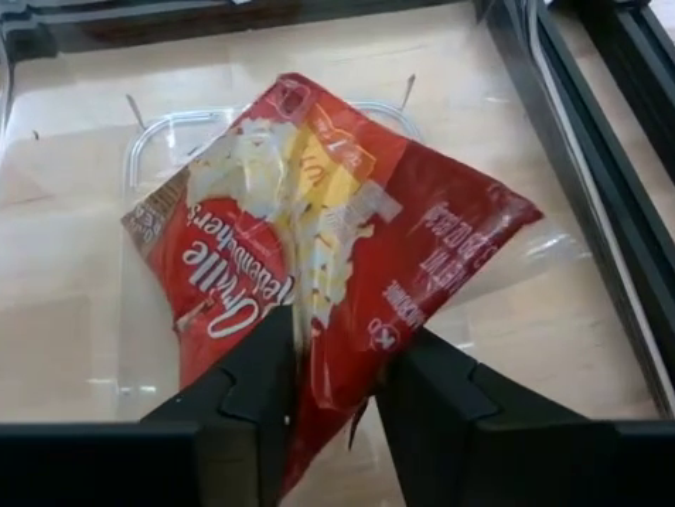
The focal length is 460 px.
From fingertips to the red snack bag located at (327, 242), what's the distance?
The red snack bag located at (327, 242) is 26 mm away.
